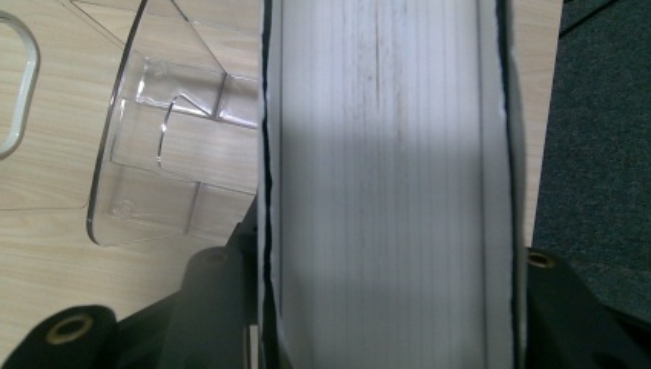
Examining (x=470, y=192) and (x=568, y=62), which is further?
(x=568, y=62)

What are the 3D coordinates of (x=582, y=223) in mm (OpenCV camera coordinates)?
(732, 113, 940)

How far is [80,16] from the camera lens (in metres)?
0.295

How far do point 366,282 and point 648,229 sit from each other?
1.255 meters

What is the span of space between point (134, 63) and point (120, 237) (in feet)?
0.319

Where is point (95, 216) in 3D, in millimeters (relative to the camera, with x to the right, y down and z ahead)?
(-113, 16, 164)

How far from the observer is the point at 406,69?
0.063 metres

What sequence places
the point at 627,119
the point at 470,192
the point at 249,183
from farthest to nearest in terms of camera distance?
the point at 627,119
the point at 249,183
the point at 470,192

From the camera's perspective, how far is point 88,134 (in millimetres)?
291

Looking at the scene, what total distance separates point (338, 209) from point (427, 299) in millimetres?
23

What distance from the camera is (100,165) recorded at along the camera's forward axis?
15.9cm

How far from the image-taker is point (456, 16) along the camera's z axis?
63 millimetres

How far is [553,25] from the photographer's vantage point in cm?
28.6

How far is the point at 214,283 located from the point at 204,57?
23.1 centimetres

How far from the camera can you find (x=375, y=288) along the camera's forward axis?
0.206 feet

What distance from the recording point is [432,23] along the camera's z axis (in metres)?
0.063

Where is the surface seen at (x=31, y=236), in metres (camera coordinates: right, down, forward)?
(-0.256, 0.045, 0.289)

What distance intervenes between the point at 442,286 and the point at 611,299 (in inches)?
47.31

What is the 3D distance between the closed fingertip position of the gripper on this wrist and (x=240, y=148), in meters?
0.196

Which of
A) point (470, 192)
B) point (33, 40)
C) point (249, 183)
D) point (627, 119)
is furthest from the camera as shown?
point (627, 119)

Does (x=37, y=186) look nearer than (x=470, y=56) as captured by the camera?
No

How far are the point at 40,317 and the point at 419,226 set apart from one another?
36.0cm

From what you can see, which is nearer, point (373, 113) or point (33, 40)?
point (373, 113)

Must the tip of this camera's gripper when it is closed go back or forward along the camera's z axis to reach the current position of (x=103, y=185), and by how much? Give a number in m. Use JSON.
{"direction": "forward", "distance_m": 0.055}

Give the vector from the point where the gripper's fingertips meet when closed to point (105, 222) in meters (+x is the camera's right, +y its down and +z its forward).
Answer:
(-0.124, 0.014, 0.062)

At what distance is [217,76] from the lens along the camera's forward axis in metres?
0.287

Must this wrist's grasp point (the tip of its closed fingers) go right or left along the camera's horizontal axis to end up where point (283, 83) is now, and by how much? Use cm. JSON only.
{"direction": "left", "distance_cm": 1.7}
